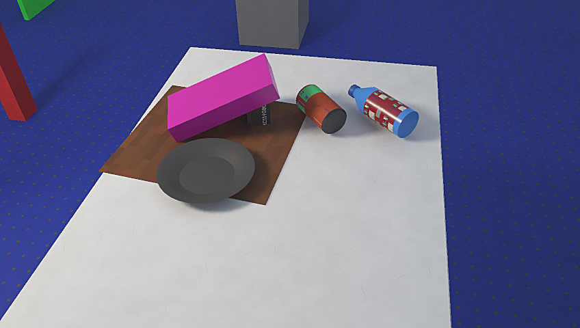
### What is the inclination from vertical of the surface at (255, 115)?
approximately 0°

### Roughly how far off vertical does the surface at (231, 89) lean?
approximately 70°

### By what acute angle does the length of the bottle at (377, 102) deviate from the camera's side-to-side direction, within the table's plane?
approximately 53°

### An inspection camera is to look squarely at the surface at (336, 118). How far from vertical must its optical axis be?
approximately 90°

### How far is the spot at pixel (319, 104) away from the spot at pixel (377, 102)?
approximately 131 millimeters

